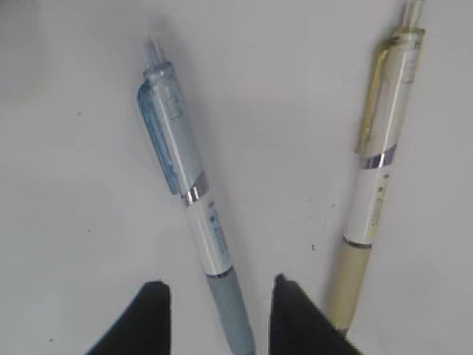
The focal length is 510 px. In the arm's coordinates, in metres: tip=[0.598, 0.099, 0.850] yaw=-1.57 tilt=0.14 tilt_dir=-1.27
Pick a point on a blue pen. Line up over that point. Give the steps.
Blue pen: at (192, 202)
Going straight down, the gripper lands at: (192, 198)
Offset right in the picture ≈ 0.000 m
Offset up in the picture ≈ -0.002 m
Picture right, in the arm's axes = (cos(yaw), sin(yaw)) = (cos(-1.57), sin(-1.57)) = (0.001, -1.000)
Picture up, in the arm's axes = (-sin(yaw), cos(yaw)) = (1.000, 0.001)
Move = offset right × picture right + offset up × picture up = 0.000 × (0.001, -1.000) + (-0.002) × (1.000, 0.001) = (-0.002, 0.000) m
Goal = tip + move = (0.598, 0.099) + (-0.002, 0.000) = (0.596, 0.099) m
Distance to move = √((-0.002)² + 0.000²) = 0.002 m
Already lined up (within 0.02 m)? 0.002 < 0.02, so yes
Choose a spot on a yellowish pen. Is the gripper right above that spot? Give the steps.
Yellowish pen: at (377, 174)
Going straight down, the gripper lands at: (192, 198)
Offset right in the picture ≈ 0.072 m
Offset up in the picture ≈ 0.008 m
Picture right, in the arm's axes = (cos(yaw), sin(yaw)) = (cos(-1.57), sin(-1.57)) = (0.001, -1.000)
Picture up, in the arm's axes = (-sin(yaw), cos(yaw)) = (1.000, 0.001)
Move = offset right × picture right + offset up × picture up = 0.072 × (0.001, -1.000) + 0.008 × (1.000, 0.001) = (0.008, -0.072) m
Goal = tip + move = (0.598, 0.099) + (0.008, -0.072) = (0.606, 0.027) m
Distance to move = √(0.008² + (-0.072)²) = 0.072 m
Lined up (within 0.02 m)? 0.072 ≥ 0.02, so no
